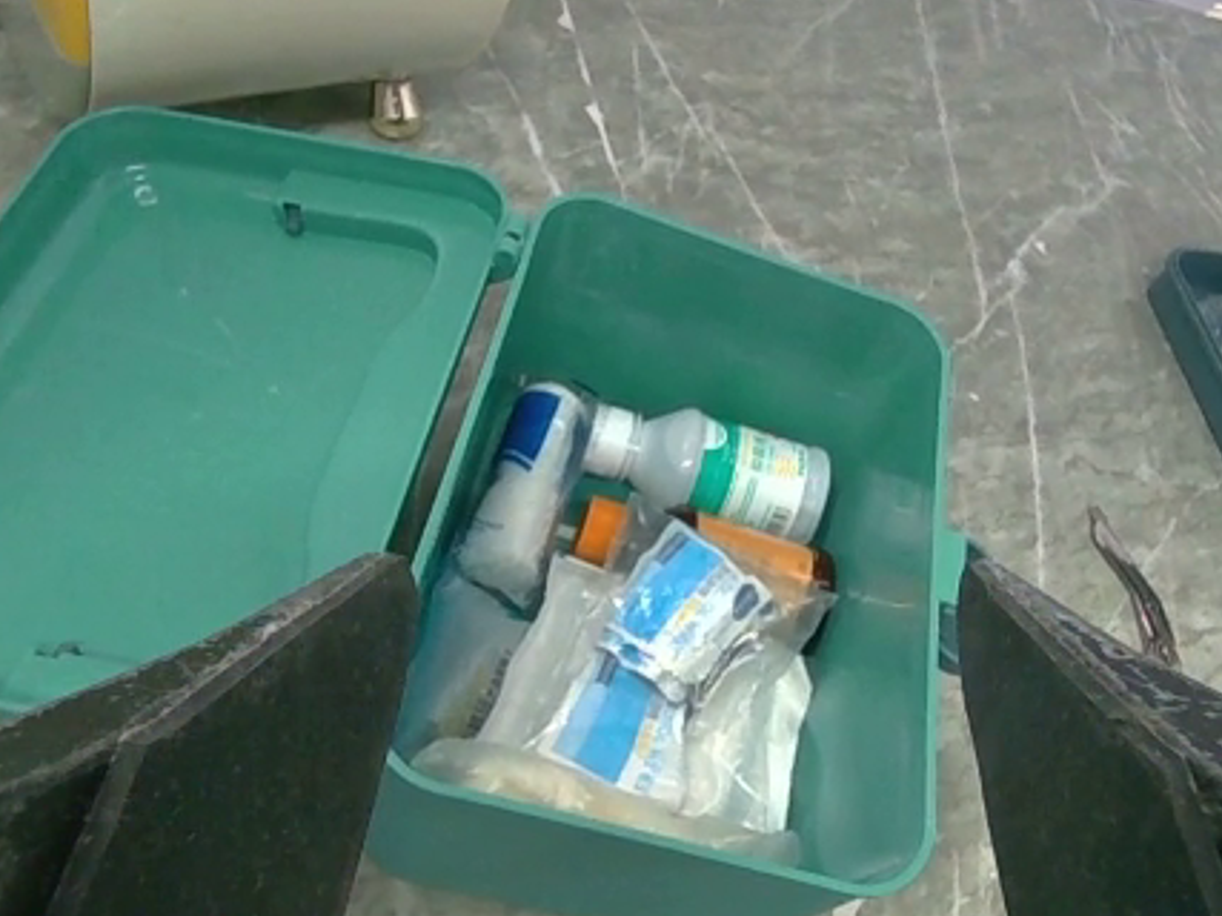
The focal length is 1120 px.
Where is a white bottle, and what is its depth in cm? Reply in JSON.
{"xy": [739, 473], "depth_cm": 44.9}
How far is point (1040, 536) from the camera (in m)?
0.547
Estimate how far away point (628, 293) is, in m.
0.426
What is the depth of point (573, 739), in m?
0.353
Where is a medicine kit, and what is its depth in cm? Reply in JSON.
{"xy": [161, 407], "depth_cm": 34.5}
